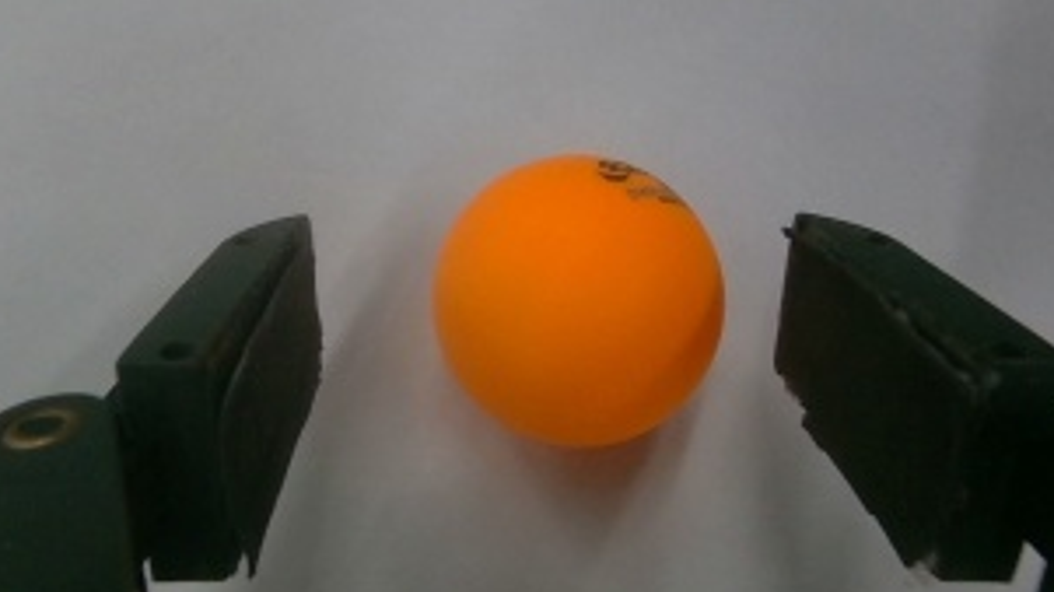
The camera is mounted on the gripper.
how wide would u say the orange ball is
Round it. About 4cm.
Distance of the orange ball from the lens? Round it. About 9cm.
